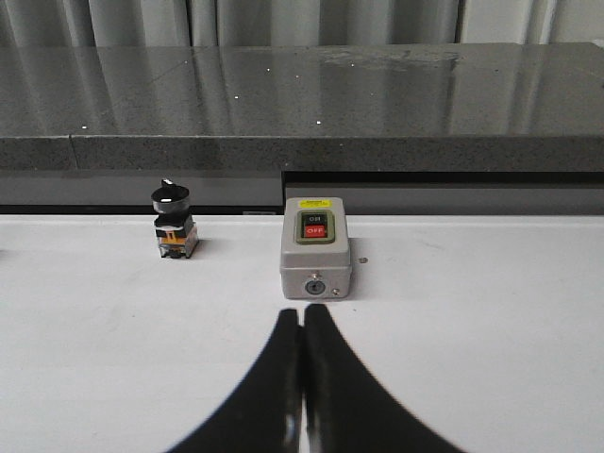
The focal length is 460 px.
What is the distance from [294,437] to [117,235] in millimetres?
474

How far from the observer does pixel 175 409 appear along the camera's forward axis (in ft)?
0.989

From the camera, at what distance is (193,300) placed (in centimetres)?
39.9

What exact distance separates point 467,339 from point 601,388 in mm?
87

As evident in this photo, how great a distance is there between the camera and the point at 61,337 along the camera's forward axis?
362 mm

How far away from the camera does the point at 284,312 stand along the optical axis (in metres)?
0.106

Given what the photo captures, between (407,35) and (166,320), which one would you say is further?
(407,35)

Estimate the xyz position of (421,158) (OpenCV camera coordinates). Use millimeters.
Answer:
(126, -59, 481)

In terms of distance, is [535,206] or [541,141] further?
[535,206]

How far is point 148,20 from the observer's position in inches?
42.53

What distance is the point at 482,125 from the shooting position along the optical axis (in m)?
0.497

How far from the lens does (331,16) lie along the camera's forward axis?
1.103 m

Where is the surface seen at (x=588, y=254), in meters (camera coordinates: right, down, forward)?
(0.277, 0.037, 0.450)

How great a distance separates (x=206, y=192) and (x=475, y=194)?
0.298 m

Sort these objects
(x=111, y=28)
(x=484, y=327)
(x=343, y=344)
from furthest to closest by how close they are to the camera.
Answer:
(x=111, y=28)
(x=484, y=327)
(x=343, y=344)

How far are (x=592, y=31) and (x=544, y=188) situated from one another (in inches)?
28.19

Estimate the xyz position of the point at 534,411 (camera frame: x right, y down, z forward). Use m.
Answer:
(0.148, 0.123, 0.294)

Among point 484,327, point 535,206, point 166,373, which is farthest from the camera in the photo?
point 535,206

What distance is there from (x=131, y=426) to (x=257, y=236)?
23.6 centimetres

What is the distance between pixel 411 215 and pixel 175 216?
0.257m

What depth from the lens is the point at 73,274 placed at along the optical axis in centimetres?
43.7

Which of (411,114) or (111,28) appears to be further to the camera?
(111,28)

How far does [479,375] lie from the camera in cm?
32.1
